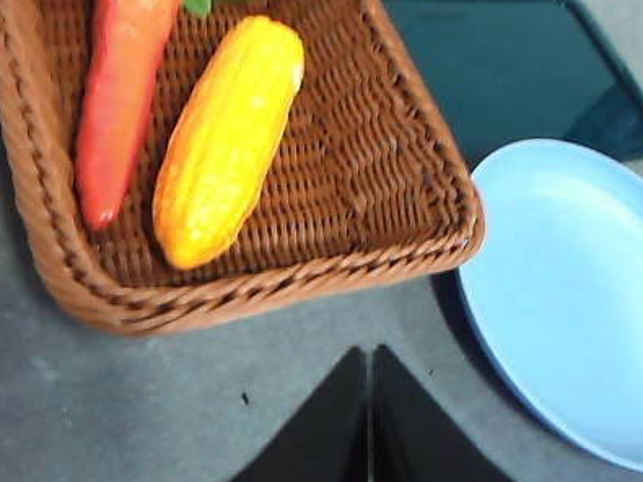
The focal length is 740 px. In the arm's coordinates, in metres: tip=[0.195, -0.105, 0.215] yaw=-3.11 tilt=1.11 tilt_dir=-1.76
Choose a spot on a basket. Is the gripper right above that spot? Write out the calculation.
Basket: pixel (391, 212)
Spot straight below the gripper: below the picture
Gap right in the picture ≈ 0.079 m
Gap up in the picture ≈ 0.175 m
Picture right, in the arm's axes = (cos(yaw), sin(yaw)) = (cos(-3.11), sin(-3.11)) = (-1.000, -0.032)
Picture up, in the arm's axes = (-sin(yaw), cos(yaw)) = (0.032, -1.000)
Move = gap right × picture right + gap up × picture up = 0.079 × (-1.000, -0.032) + 0.175 × (0.032, -1.000) = (-0.073, -0.178) m
Goal = tip + move = (0.195, -0.105) + (-0.073, -0.178) = (0.122, -0.283) m
Length of the move = √((-0.073)² + (-0.178)²) = 0.192 m
Lined up (within 0.02 m)? 0.192 ≥ 0.02, so no
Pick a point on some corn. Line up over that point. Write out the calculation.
Corn: pixel (225, 139)
Spot straight below the gripper: below the picture
Gap right in the picture ≈ -0.013 m
Gap up in the picture ≈ 0.166 m
Picture right, in the arm's axes = (cos(yaw), sin(yaw)) = (cos(-3.11), sin(-3.11)) = (-1.000, -0.032)
Picture up, in the arm's axes = (-sin(yaw), cos(yaw)) = (0.032, -1.000)
Move = gap right × picture right + gap up × picture up = -0.013 × (-1.000, -0.032) + 0.166 × (0.032, -1.000) = (0.018, -0.166) m
Goal = tip + move = (0.195, -0.105) + (0.018, -0.166) = (0.213, -0.271) m
Length of the move = √(0.018² + (-0.166)²) = 0.167 m
Lined up before moving (within 0.02 m)? 0.167 ≥ 0.02, so no
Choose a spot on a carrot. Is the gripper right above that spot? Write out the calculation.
Carrot: pixel (126, 78)
Spot straight below the gripper: below the picture
Gap right in the picture ≈ -0.059 m
Gap up in the picture ≈ 0.194 m
Picture right, in the arm's axes = (cos(yaw), sin(yaw)) = (cos(-3.11), sin(-3.11)) = (-1.000, -0.032)
Picture up, in the arm's axes = (-sin(yaw), cos(yaw)) = (0.032, -1.000)
Move = gap right × picture right + gap up × picture up = -0.059 × (-1.000, -0.032) + 0.194 × (0.032, -1.000) = (0.065, -0.192) m
Goal = tip + move = (0.195, -0.105) + (0.065, -0.192) = (0.260, -0.297) m
Length of the move = √(0.065² + (-0.192)²) = 0.203 m
Lined up (within 0.02 m)? 0.203 ≥ 0.02, so no
